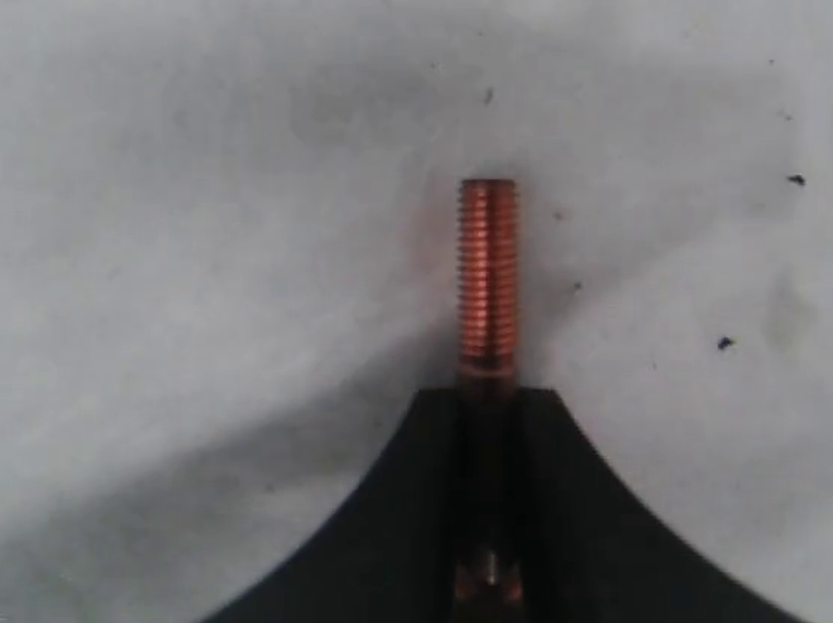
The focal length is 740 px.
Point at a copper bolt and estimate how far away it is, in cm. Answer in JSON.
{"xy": [486, 200], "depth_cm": 11.1}
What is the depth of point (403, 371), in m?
0.123
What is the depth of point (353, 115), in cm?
11.0
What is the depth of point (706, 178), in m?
0.132
